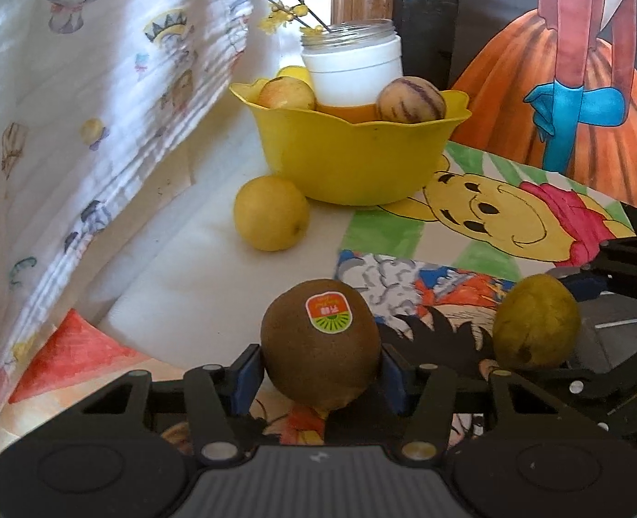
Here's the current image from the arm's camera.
Can you tell if the brown kiwi at (320, 348) is closer to the camera than the pear at (535, 328)? Answer in JSON. -> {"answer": true}
Give me the direct distance from the pear at (535, 328) to the brown kiwi at (320, 348). (in cm) Answer in JSON. -> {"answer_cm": 11.6}
Quick one: depth of the white jar at (351, 64) (cm)? Answer in JSON. -> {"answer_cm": 22.1}
From the apple at (287, 94), how far is the lemon at (271, 213) (cm)? Answer in JSON. -> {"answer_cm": 11.1}
Who's closer to the camera, the lemon at (271, 213) or the patterned white cloth at (64, 112)? Answer in JSON. -> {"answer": "patterned white cloth"}
Does the point at (323, 310) sit beyond the 8 cm mark from the camera? Answer in JSON. -> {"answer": true}
distance from camera to the striped fruit at (411, 100) (cm)? Answer in JSON. -> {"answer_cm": 21.0}
